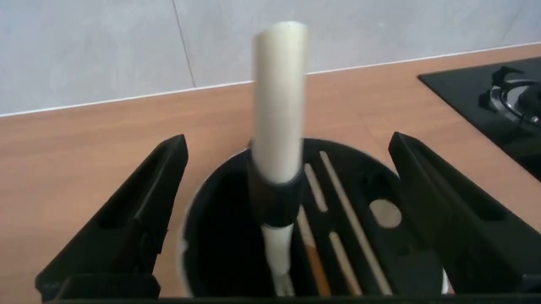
Estimate the distance that separates point (141,30) and point (117,111). Give it in centimeters. Tell me briefly.
Answer: ~16.6cm
What's the distance from my viewpoint to point (117,111)? Give it in centimeters. Tell me briefly.
Answer: Around 54.4cm.
Quick one: depth of point (161,13)? Give it in centimeters. Tell me briefly.
Answer: About 51.0cm.
